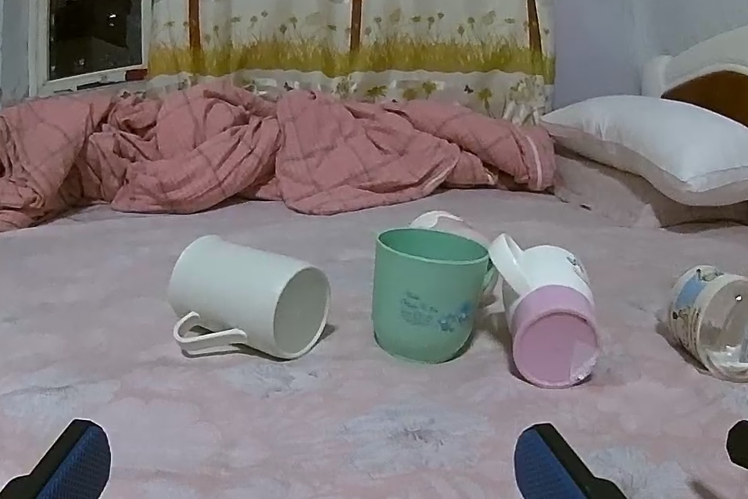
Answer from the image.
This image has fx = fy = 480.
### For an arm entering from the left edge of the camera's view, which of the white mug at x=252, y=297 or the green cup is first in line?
the white mug

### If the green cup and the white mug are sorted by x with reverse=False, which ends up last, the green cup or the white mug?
the green cup

